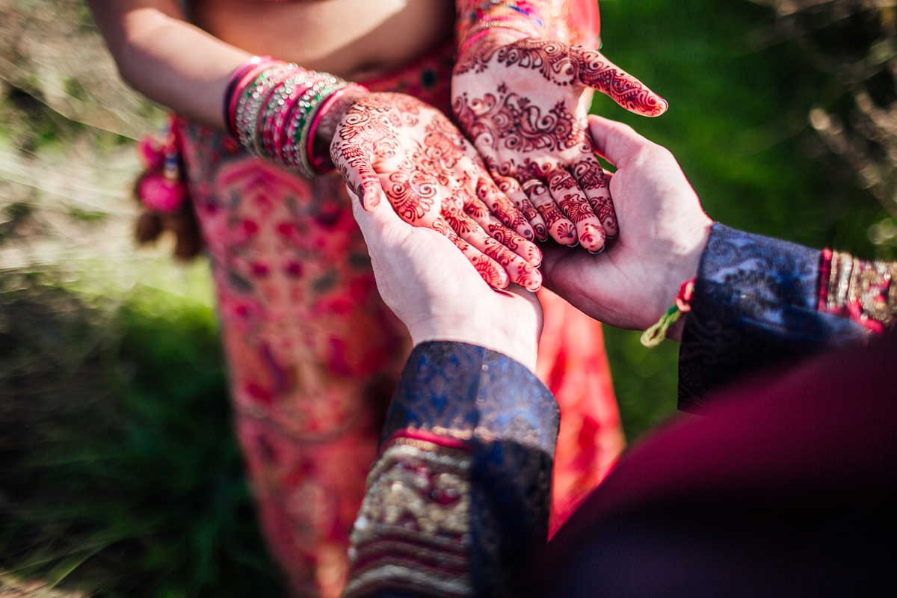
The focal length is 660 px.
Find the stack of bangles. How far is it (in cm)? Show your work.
Location: (282, 112)
Opposite edges: (233, 75), (333, 167)
Size in the image = √((333 - 233)² + (167 - 75)²) = 136 px
Real size ≈ 8.8 cm
Depth = focal length · real size / size in the image = 660 · 8.8 / 136 = 42.7 cm
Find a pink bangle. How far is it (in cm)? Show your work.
Location: (317, 120)
Opposite edges: (312, 167), (350, 84)
Size in the image = √((350 - 312)² + (167 - 84)²) = 91 px
Real size ≈ 6.1 cm
Depth = focal length · real size / size in the image = 660 · 6.1 / 91 = 44.2 cm
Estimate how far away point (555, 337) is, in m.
0.542
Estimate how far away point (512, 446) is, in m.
0.293
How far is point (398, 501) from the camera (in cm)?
28.8
